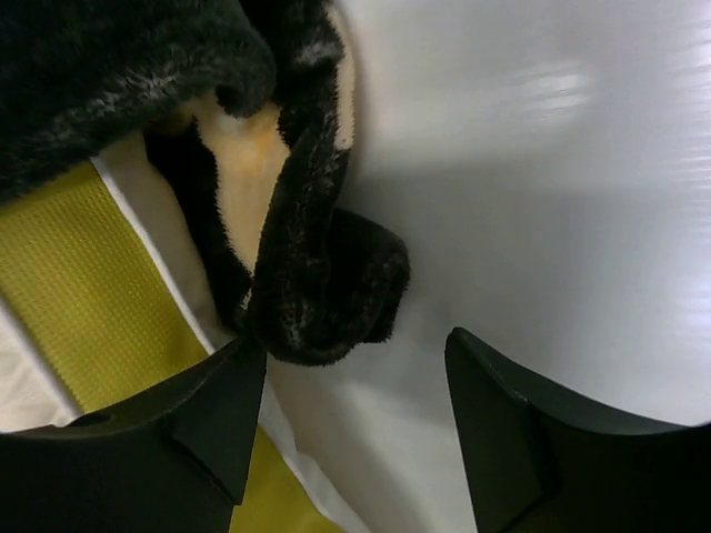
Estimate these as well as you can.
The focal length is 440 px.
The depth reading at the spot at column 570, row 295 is 5.0 in.
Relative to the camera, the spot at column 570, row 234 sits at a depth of 4.8 in.
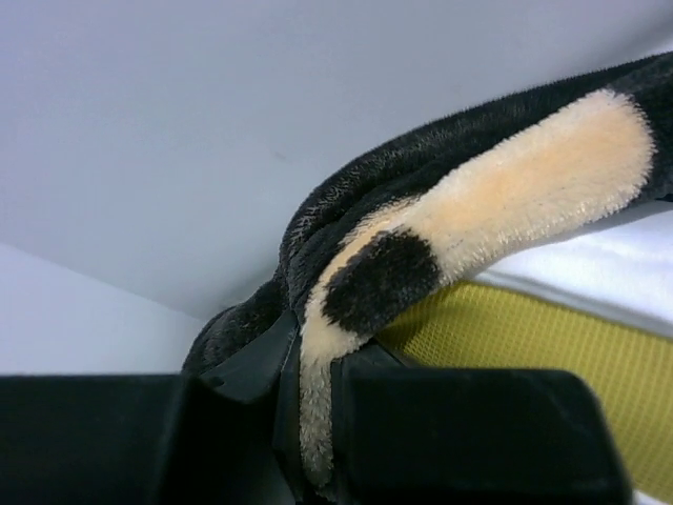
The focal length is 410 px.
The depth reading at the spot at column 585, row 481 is 1.2 in.
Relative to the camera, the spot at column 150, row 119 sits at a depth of 18.9 in.
